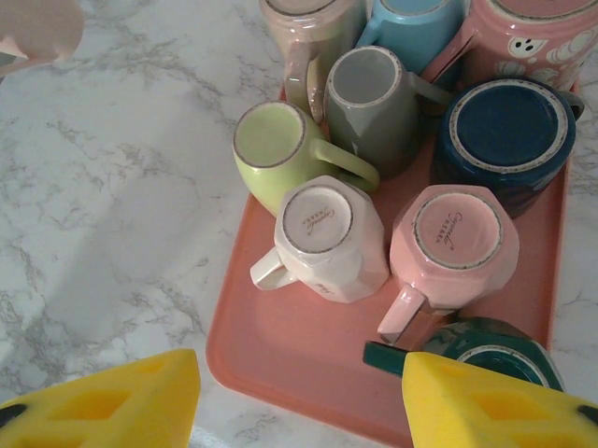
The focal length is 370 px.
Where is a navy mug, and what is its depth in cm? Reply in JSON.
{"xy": [509, 126], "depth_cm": 24.0}
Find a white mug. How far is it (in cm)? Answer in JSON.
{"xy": [322, 224], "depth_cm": 23.2}
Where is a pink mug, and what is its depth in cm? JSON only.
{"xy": [453, 238], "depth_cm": 20.6}
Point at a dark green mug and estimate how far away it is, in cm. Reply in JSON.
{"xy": [495, 355], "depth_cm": 18.3}
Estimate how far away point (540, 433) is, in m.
0.057
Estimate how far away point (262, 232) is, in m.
0.363
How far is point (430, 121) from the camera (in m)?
0.326
